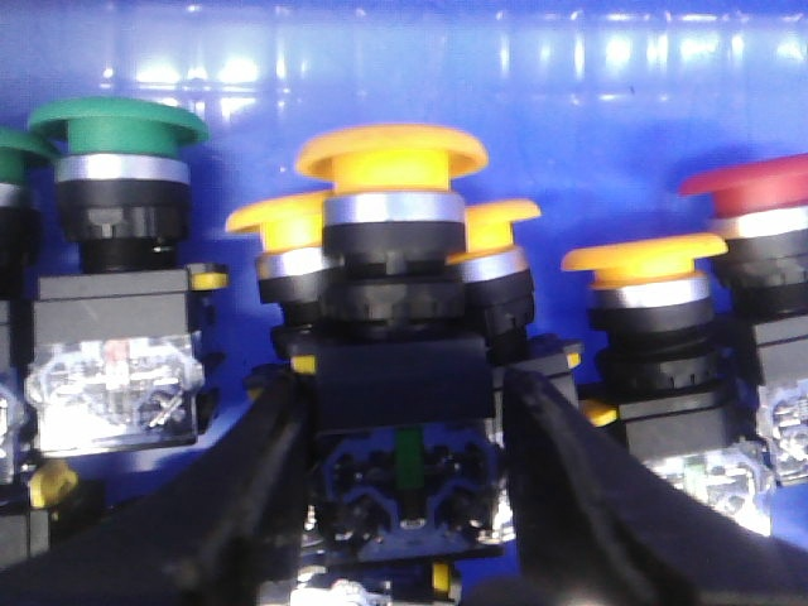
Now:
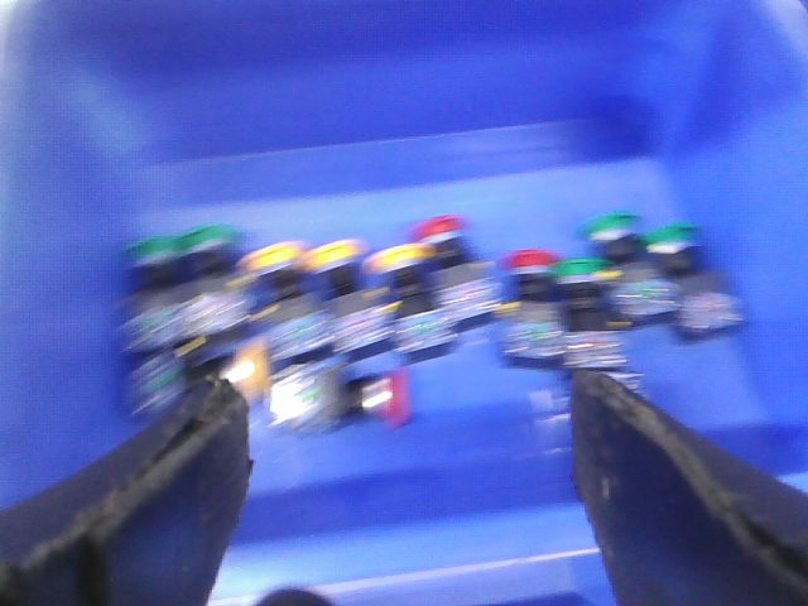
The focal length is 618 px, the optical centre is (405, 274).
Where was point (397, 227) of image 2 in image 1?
[611, 141]
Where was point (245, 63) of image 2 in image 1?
out of view
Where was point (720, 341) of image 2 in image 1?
out of view
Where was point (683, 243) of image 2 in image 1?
out of view
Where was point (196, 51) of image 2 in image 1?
out of view
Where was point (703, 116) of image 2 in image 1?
out of view
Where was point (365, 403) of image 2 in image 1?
out of view
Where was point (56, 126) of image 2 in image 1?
out of view
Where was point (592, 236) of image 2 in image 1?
out of view
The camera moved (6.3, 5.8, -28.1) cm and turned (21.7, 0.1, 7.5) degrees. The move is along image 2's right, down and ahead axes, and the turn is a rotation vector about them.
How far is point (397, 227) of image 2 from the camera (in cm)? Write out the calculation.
Match in image 1: (611, 141)
Lens distortion: small
Corrected for the turn = (611, 141) rotated by (-21.7, -0.1, -7.5) degrees = (603, 352)
Disparity in x = 603 - 397 = 206 px
Pixels from centre = 603 - 405 = 198 px
Depth = (focal length * move right - pixels from centre * move ahead) / disparity = (618 * 6.3 - 198 * (-28.1)) / 206 = (3893.4 - (-5563.8)) / 206 = 9457.2 / 206 = 45.9 cm
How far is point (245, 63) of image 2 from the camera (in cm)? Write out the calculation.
Match in image 1: out of view, so can't triangulate
Estimated depth ≈ 40.0 cm
